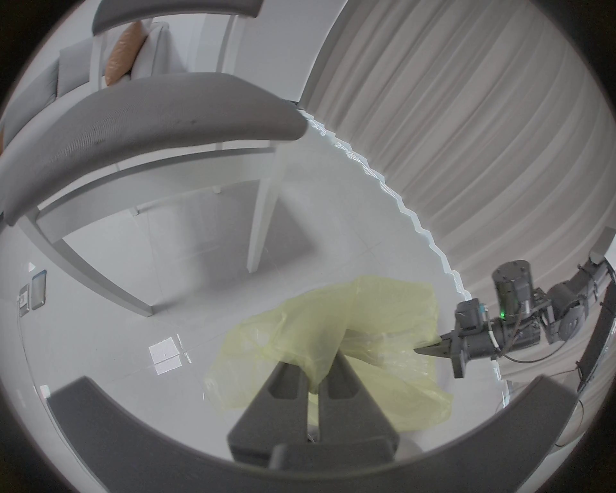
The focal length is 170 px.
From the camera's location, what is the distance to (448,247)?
3.257 feet

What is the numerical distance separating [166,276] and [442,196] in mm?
1530

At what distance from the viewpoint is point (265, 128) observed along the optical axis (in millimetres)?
141

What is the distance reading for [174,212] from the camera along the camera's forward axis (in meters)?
0.490

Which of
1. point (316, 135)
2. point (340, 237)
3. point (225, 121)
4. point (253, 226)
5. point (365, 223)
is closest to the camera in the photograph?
point (225, 121)

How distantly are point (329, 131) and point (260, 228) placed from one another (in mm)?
1590

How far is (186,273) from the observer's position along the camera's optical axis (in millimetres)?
417

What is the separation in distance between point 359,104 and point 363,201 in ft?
3.011

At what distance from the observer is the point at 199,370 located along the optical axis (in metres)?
0.308

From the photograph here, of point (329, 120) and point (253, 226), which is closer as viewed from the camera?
point (253, 226)

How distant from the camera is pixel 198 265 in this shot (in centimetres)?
44.3

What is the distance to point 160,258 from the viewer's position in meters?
0.403

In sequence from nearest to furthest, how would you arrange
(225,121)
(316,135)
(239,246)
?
(225,121)
(239,246)
(316,135)

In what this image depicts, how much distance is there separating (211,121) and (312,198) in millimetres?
712

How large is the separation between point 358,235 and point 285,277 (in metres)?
0.432

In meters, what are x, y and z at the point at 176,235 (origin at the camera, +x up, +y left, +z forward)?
(0.041, 0.435, 0.458)

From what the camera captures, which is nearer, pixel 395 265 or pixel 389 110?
pixel 395 265

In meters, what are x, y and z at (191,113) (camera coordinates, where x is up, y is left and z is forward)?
(0.118, 0.104, 0.100)

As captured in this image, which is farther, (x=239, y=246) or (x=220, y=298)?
(x=239, y=246)

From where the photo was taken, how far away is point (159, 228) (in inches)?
17.34

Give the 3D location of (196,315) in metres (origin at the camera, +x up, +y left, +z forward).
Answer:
(-0.183, 0.302, 0.376)

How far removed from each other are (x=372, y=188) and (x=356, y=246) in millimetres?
644

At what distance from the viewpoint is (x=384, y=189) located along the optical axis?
4.042ft
